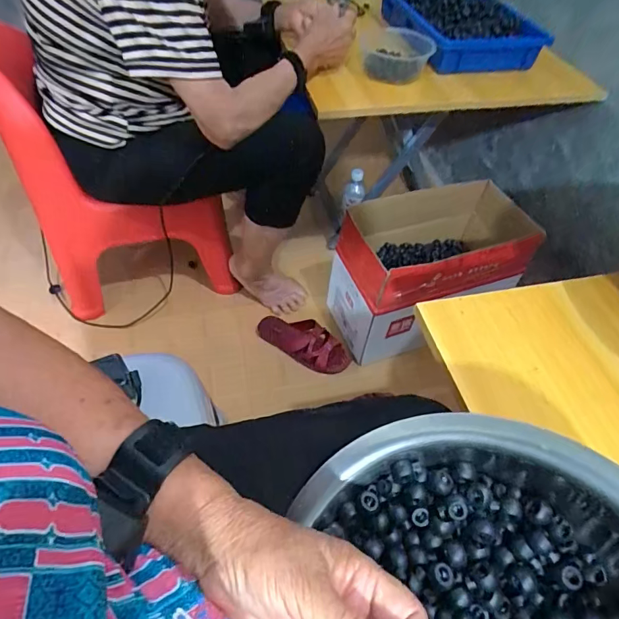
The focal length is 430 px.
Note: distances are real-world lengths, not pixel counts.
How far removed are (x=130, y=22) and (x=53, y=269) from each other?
63.6cm

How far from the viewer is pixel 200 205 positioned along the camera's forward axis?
0.880 meters

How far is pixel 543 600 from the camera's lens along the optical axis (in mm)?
292

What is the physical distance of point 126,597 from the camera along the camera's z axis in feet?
0.642

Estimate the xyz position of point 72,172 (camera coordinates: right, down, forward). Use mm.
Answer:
(-429, -249, 777)

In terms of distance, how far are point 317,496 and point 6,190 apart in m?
1.701

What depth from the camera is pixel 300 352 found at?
100.0 centimetres

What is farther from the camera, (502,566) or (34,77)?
(34,77)

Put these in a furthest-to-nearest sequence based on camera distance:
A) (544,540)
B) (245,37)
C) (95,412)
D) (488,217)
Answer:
(488,217) > (245,37) > (544,540) > (95,412)

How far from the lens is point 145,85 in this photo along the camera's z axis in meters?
0.687

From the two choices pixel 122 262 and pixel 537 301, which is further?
pixel 122 262

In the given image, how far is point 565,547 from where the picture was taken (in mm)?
303

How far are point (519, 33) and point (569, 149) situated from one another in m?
0.296

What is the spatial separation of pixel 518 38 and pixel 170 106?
2.409ft

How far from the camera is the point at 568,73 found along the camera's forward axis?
2.707 ft

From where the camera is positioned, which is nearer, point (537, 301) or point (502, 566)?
point (502, 566)

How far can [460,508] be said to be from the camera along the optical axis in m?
0.312

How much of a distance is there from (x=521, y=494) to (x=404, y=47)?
3.093 feet

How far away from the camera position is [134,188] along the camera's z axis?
80.8 centimetres

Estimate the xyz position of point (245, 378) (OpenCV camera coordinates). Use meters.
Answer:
(-0.153, 0.168, 1.034)

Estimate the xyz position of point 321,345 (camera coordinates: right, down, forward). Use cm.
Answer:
(2.9, 8.4, 100.5)

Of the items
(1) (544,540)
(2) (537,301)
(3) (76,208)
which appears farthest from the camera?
(3) (76,208)

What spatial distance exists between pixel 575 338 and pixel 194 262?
945 millimetres
